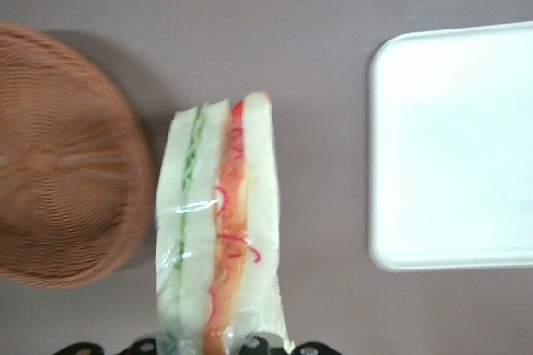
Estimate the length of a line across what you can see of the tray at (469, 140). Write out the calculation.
Physical span ≈ 27.2 cm
Edges: (465, 28), (465, 269)
Span in pixels = 269 - 28 = 241 px
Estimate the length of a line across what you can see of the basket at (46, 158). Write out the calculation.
Physical span ≈ 27.2 cm
Edges: (63, 44), (63, 286)
Span in pixels = 286 - 44 = 242 px
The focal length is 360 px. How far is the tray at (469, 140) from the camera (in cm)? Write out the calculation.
Distance = focal length × physical span / span in pixels = 360 × 27.2 / 241 = 40.6 cm
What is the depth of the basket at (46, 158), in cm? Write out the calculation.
Distance = focal length × physical span / span in pixels = 360 × 27.2 / 242 = 40.5 cm
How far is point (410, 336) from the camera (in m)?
0.476
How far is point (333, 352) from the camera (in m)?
0.110
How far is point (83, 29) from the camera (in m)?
0.382
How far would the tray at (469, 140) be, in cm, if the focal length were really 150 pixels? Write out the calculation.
Distance = focal length × physical span / span in pixels = 150 × 27.2 / 241 = 16.9 cm
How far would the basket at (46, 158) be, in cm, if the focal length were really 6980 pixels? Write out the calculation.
Distance = focal length × physical span / span in pixels = 6980 × 27.2 / 242 = 784.5 cm
